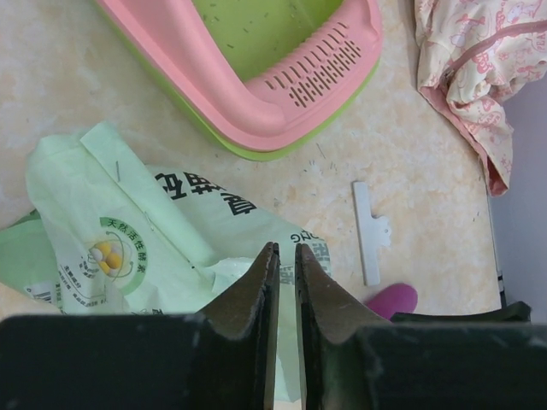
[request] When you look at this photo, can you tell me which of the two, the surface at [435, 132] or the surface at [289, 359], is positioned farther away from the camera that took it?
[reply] the surface at [435, 132]
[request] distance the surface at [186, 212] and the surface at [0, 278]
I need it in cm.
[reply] about 18.5 cm
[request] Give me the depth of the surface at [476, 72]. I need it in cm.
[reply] about 55.3 cm
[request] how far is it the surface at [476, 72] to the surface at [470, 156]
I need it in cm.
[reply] about 16.7 cm
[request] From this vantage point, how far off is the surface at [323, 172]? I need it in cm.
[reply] about 50.6 cm
